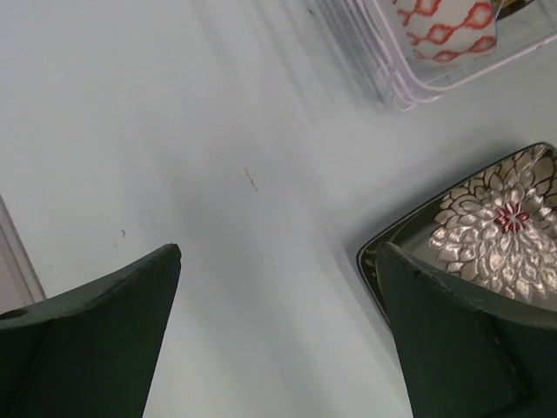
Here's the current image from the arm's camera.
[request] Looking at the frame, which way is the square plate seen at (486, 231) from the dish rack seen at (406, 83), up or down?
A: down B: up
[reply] A
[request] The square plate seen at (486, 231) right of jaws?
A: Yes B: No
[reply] A
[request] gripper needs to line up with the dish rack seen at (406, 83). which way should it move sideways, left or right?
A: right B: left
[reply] A
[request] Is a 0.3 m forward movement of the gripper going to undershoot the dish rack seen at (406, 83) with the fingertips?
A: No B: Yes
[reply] A
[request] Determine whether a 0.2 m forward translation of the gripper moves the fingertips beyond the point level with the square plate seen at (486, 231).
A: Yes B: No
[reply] A
